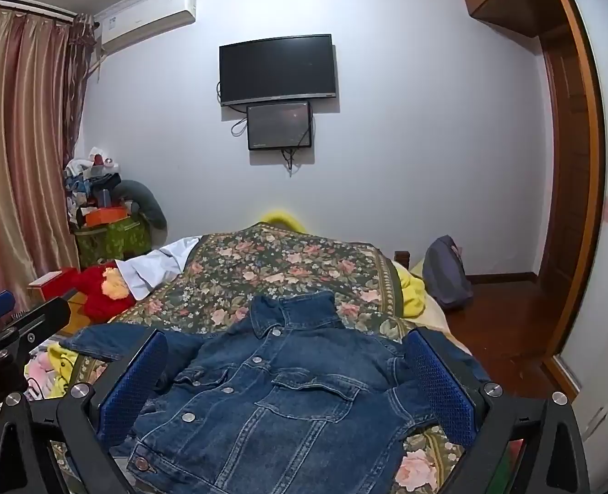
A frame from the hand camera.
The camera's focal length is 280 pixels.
the spot at (388, 109) depth (from camera) = 160 centimetres.
less depth (the spot at (127, 219) vs the spot at (339, 453)) = The spot at (339, 453).
depth of the spot at (451, 308) = 160 centimetres.
camera depth of the spot at (345, 230) = 188 centimetres.
